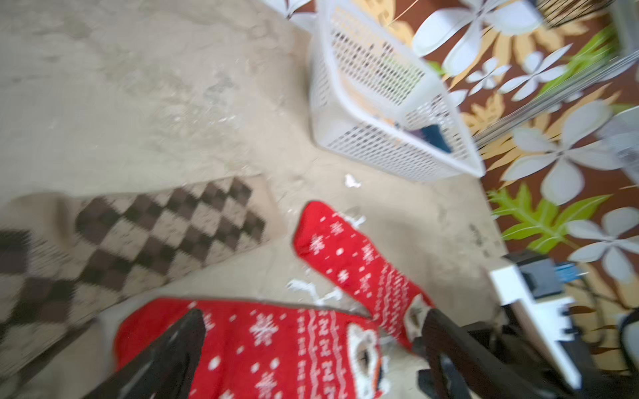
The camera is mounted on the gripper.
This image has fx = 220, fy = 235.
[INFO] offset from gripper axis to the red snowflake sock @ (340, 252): 2.9cm to the right; 9.7cm down
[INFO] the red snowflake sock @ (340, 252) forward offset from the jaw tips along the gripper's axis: 15.7cm
